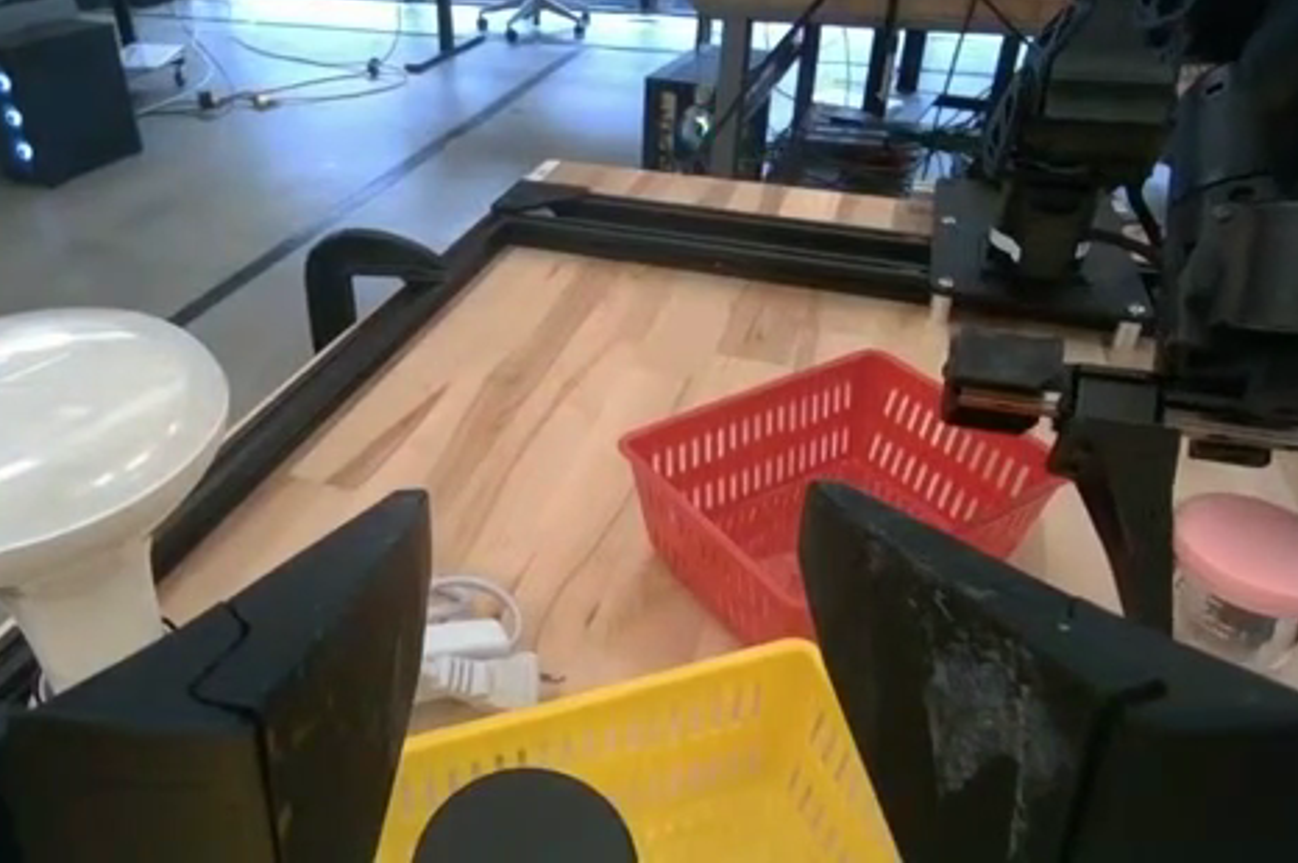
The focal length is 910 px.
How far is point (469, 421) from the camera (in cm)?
49.3
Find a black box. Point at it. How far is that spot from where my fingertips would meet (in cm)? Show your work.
Where the fingertips would meet: at (627, 528), depth ≈ 11.0 cm
Black box: at (45, 73), depth ≈ 316.6 cm
Ahead = object depth - fingertip depth = 316.6 - 11.0 = 305.6 cm
Right of the fingertips ≈ -177.1 cm
Down from the fingertips ≈ -107.0 cm
Straight-line distance = √(ahead² + right² + down²) = √(305.6² + (-177.1)² + (-107.0)²) = 369.1 cm
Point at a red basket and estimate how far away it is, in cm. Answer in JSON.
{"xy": [837, 421], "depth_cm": 43.6}
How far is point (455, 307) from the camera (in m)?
0.607
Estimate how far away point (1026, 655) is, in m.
0.065
